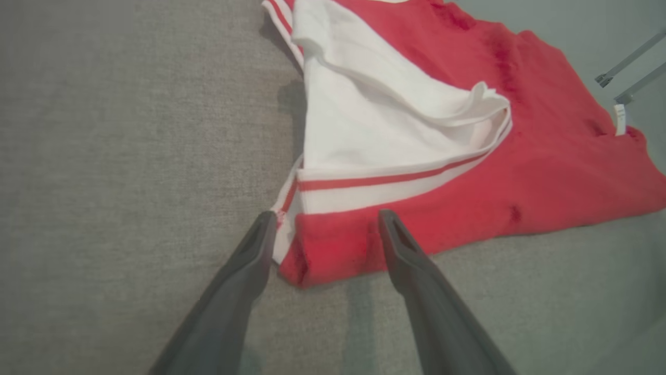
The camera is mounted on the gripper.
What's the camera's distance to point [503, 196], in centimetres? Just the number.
14.5

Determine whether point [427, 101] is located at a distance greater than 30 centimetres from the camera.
No.

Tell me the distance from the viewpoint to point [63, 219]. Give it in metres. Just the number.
0.084

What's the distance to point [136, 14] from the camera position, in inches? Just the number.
5.1

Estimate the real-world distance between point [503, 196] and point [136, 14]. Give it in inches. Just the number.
8.9

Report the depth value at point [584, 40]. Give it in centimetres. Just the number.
81.7

